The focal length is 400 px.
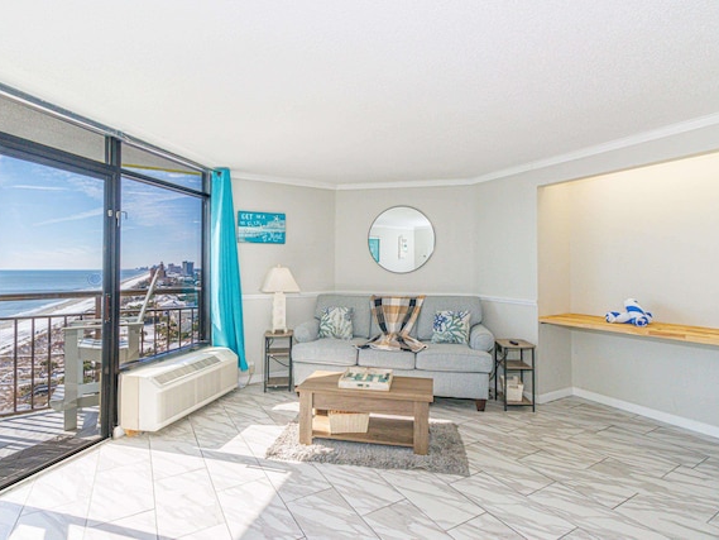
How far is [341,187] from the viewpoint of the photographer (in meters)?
5.11

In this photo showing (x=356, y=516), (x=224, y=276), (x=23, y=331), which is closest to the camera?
(x=356, y=516)

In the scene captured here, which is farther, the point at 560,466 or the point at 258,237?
the point at 258,237

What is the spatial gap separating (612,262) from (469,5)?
10.5ft

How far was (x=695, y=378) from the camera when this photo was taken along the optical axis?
10.7 feet

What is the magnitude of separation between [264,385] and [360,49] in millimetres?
3427

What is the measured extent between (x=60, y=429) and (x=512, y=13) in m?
3.80

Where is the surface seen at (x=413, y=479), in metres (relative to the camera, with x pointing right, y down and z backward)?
(0.34, 1.32, -2.49)

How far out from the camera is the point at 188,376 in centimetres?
344

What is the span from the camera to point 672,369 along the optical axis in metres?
3.41

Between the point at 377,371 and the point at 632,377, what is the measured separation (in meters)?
2.50

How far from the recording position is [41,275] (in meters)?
2.63

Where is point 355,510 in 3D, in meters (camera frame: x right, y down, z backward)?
(-0.02, 1.31, -2.17)

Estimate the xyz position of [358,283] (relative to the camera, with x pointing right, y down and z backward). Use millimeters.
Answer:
(-14, 177, -5087)

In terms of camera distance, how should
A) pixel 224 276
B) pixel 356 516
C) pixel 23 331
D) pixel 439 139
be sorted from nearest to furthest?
pixel 356 516 < pixel 23 331 < pixel 439 139 < pixel 224 276

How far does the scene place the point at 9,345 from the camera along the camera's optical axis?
2.57 m

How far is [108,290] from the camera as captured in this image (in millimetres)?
3058

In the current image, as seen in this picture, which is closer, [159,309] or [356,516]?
[356,516]

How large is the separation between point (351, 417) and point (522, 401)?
1.79 meters

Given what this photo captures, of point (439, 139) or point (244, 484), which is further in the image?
point (439, 139)

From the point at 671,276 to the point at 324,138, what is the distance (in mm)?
3248

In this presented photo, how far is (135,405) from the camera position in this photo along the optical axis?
121 inches

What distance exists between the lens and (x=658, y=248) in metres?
3.53
